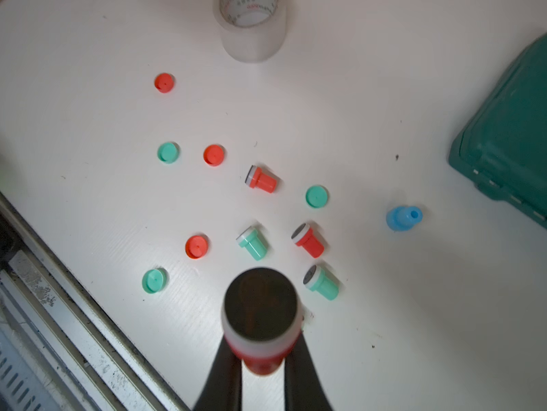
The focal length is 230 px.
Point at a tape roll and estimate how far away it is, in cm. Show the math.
Position in the image: (249, 43)
Endpoints: (219, 31), (285, 31)
Size in pixels = 285 − 219 = 66 px
Physical size ≈ 9.2 cm
Distance from the camera = focal length × physical size ÷ size in pixels = 230 × 9.2 ÷ 66 = 32.1 cm
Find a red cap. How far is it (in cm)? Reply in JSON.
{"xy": [164, 82], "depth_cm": 34.2}
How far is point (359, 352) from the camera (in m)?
0.252
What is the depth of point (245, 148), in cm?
31.0
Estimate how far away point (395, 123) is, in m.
0.301
